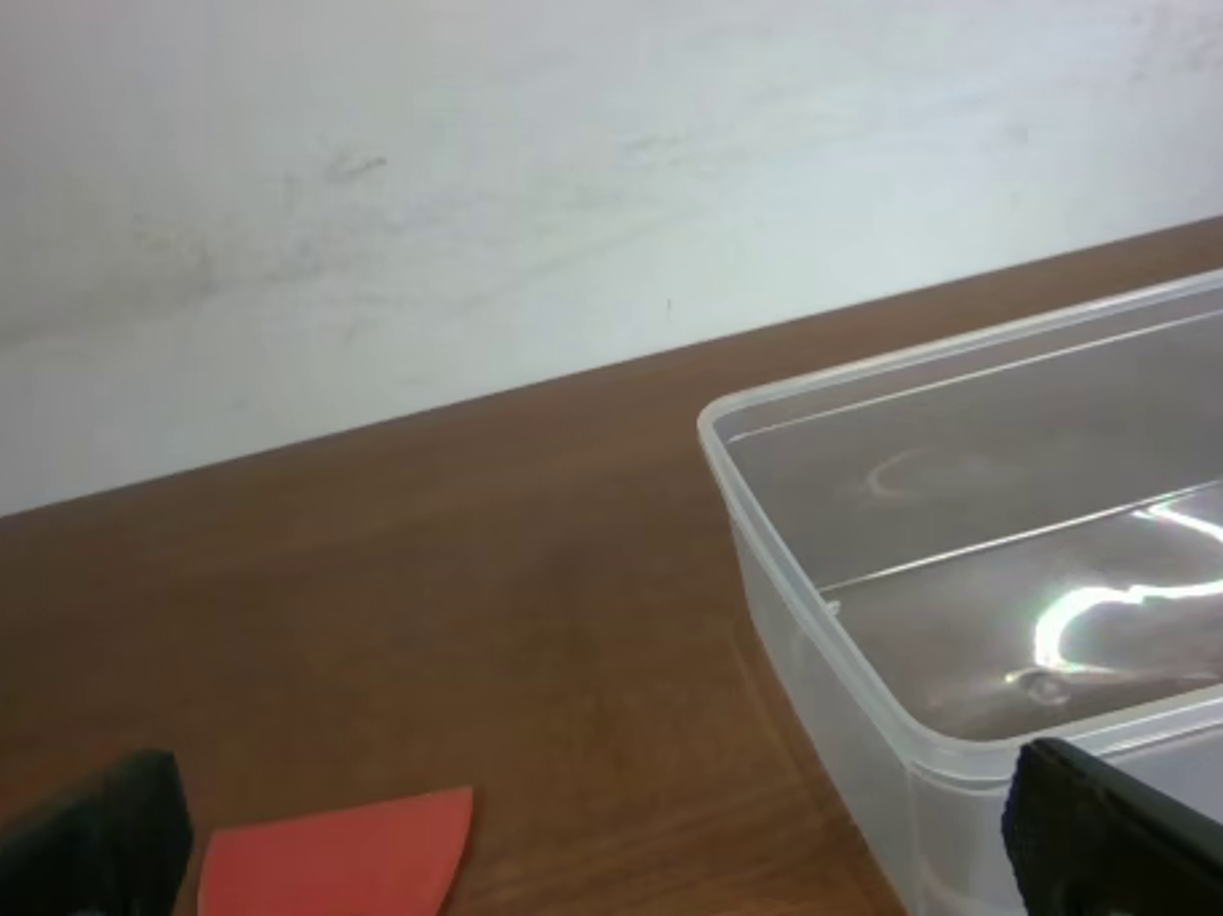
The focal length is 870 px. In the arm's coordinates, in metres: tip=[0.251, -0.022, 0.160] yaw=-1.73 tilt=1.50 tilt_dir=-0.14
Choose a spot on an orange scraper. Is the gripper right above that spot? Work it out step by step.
Orange scraper: pixel (324, 885)
Where the gripper would land: below the picture
Gap right in the picture ≈ -0.124 m
Gap up in the picture ≈ 0.113 m
Picture right, in the arm's axes = (cos(yaw), sin(yaw)) = (cos(-1.73), sin(-1.73)) = (-0.159, -0.987)
Picture up, in the arm's axes = (-sin(yaw), cos(yaw)) = (0.987, -0.159)
Move = gap right * picture right + gap up * picture up = -0.124 * (-0.159, -0.987) + 0.113 * (0.987, -0.159) = (0.131, 0.104) m
Target = tip + move = (0.251, -0.022) + (0.131, 0.104) = (0.382, 0.082) m
Distance to move = sqrt(0.131^2 + 0.104^2) = 0.167 m
Lined up (within 0.02 m)? 0.167 >= 0.02, so no
